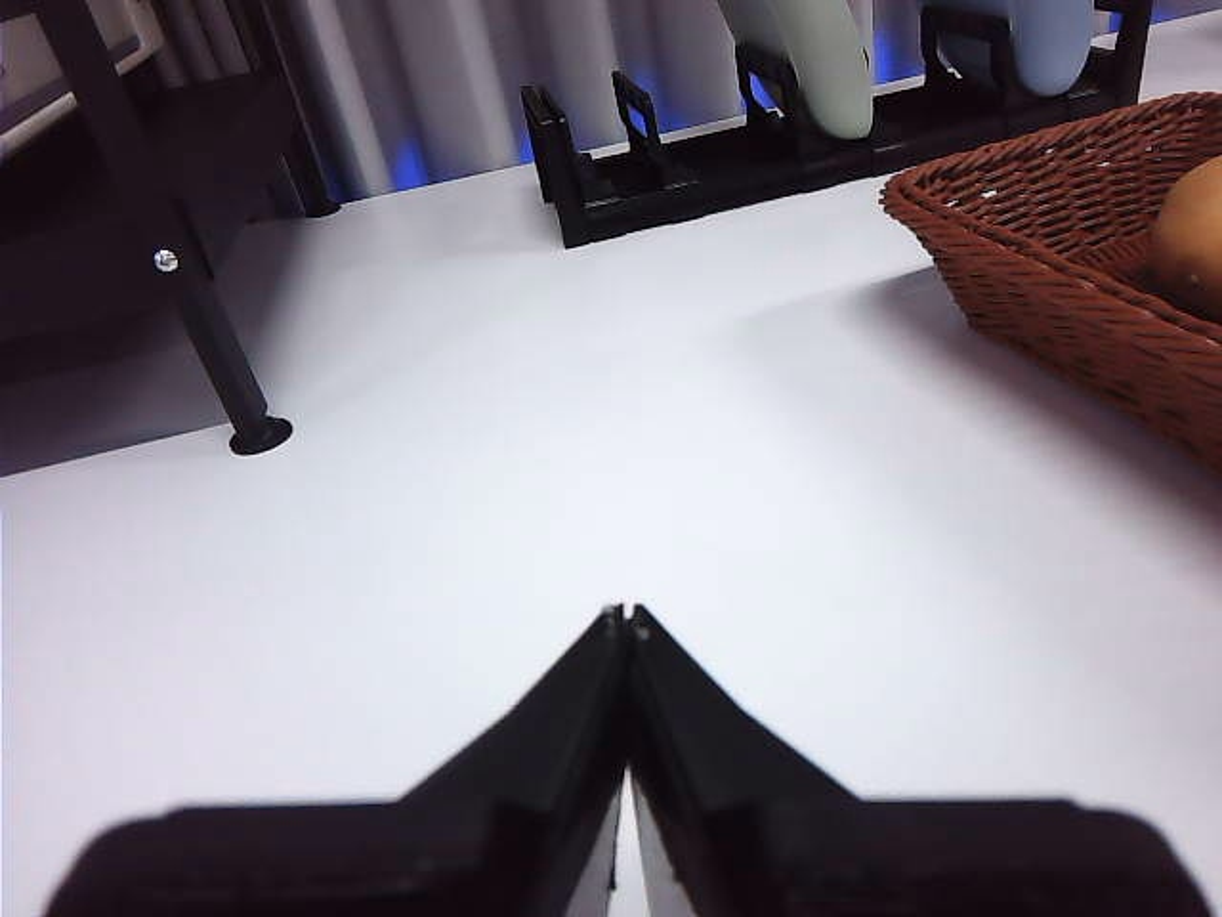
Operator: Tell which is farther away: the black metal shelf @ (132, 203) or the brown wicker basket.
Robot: brown wicker basket
